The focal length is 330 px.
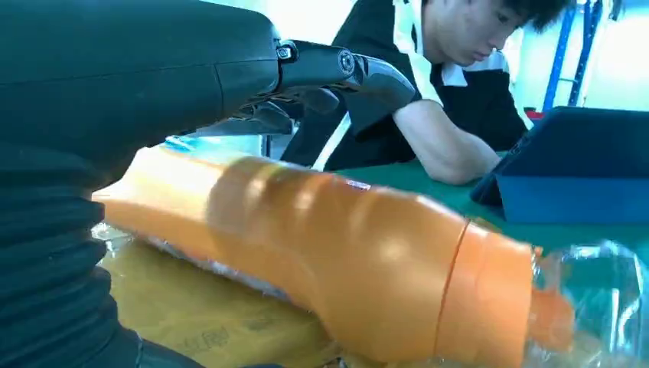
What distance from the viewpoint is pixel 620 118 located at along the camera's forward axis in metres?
0.285

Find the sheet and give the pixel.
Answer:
(199,314)

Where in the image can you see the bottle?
[329,254]

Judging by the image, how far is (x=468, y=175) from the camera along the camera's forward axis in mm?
442
